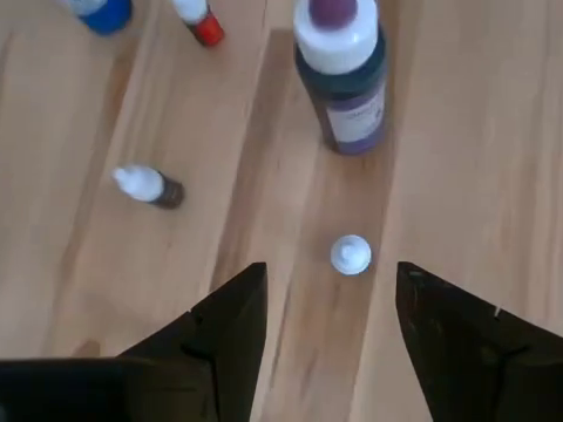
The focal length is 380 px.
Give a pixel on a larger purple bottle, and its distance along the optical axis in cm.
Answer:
[341, 72], 12.8 cm

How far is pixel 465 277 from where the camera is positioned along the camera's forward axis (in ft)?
0.60

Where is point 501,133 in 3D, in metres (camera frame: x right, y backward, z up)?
(0.115, -0.192, 0.041)

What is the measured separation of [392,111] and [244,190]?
0.09 metres

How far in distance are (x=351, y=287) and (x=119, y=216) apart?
0.14m

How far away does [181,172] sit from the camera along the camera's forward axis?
0.23 m

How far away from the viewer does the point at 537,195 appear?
0.601 feet

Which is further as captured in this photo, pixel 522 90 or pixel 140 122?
pixel 140 122

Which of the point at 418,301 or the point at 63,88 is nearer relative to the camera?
the point at 418,301

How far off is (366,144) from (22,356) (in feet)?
0.78

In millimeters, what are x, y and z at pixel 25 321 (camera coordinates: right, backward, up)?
(-156, -237, -68)

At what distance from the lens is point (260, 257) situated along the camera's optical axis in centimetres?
21.0

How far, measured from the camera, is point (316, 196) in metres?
0.21

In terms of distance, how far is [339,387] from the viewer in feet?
0.62

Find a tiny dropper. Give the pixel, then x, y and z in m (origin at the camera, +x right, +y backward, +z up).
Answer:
[148,185], at (-0.068, -0.196, 0.013)

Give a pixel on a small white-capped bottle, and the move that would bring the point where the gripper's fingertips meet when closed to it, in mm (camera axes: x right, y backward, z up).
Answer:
(351,253), offset (15, -55, 0)

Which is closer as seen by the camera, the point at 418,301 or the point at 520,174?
the point at 418,301

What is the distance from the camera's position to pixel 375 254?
196mm

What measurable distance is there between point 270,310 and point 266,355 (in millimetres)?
24

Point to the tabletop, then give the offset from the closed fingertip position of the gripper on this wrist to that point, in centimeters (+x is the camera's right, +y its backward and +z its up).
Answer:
(481, 140), offset (8.9, -8.6, 5.6)

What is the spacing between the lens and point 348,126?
16.8 cm
